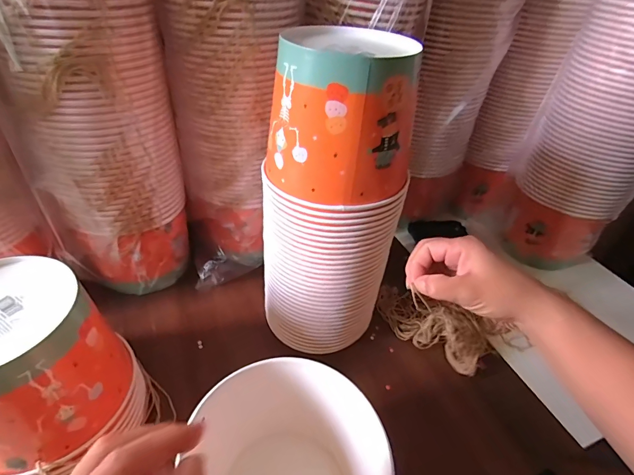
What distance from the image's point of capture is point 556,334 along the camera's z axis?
299 millimetres

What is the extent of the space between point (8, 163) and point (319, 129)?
0.346 m

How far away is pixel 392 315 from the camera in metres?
0.560

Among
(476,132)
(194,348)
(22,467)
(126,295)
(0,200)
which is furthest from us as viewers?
(476,132)

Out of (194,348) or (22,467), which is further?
(194,348)

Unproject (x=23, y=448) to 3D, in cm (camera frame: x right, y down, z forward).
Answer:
(-25.2, 18.1, 30.9)

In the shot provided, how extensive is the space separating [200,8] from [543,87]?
53.4cm

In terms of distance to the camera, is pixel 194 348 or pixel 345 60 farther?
pixel 194 348

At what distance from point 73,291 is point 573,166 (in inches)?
28.16

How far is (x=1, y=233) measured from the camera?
41.7cm

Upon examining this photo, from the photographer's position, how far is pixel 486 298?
31.0 cm

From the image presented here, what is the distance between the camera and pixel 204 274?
0.574m

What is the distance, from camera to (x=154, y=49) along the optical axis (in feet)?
1.311

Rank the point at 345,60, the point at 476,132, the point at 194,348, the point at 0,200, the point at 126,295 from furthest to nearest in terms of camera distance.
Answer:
1. the point at 476,132
2. the point at 126,295
3. the point at 194,348
4. the point at 0,200
5. the point at 345,60

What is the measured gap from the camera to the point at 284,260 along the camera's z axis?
1.522 feet

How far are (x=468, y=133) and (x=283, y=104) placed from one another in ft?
1.386

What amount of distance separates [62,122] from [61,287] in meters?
0.184

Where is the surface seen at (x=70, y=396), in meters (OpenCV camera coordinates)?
(-0.218, 0.141, 0.319)

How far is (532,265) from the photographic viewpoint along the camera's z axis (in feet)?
2.296

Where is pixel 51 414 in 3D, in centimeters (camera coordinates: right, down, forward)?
(-22.7, 15.2, 30.9)

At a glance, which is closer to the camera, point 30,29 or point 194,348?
point 30,29

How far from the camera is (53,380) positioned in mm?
300

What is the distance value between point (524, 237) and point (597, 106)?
0.239 metres
